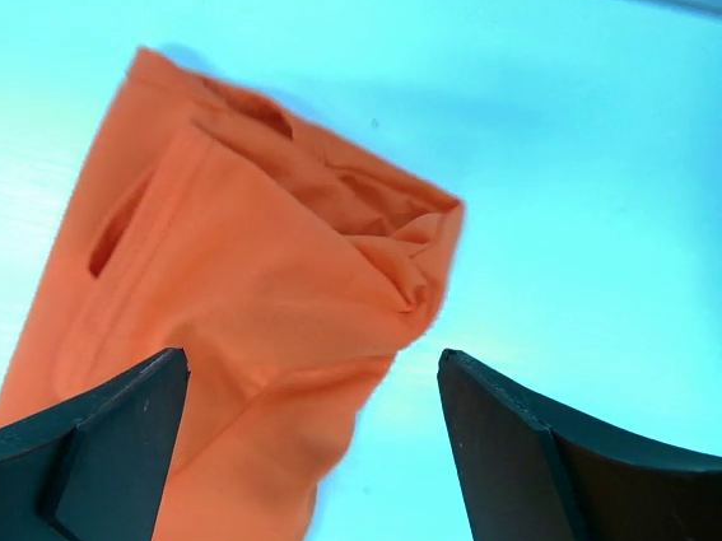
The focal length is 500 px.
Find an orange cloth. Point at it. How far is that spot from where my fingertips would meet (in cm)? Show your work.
Where the fingertips would meet: at (310, 359), depth: about 14.9 cm
Orange cloth: at (233, 234), depth: about 19.2 cm
Ahead = object depth - fingertip depth = 19.2 - 14.9 = 4.3 cm
Right of the fingertips: about -2.9 cm
Down from the fingertips: about -4.2 cm
Total distance = sqrt(ahead^2 + right^2 + down^2) = sqrt(4.3^2 + (-2.9)^2 + (-4.2)^2) = 6.7 cm
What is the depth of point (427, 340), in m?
0.247
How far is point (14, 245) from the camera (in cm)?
23.1
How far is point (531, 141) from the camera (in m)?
0.253
